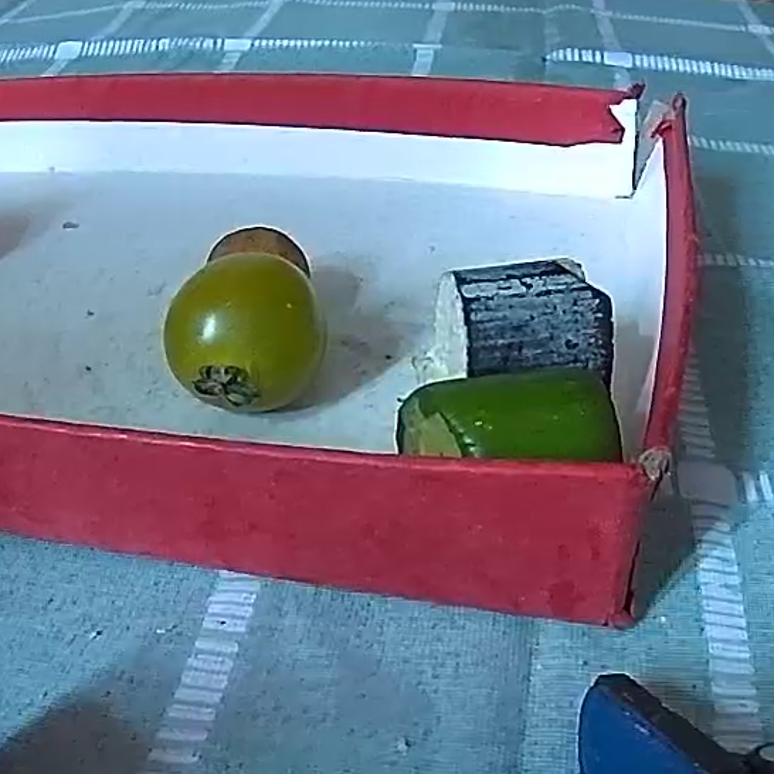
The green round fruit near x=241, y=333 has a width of 3.4 cm.
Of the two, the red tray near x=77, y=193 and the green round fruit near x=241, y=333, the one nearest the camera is the green round fruit.
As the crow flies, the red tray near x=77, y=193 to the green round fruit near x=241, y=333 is 14.8 cm.
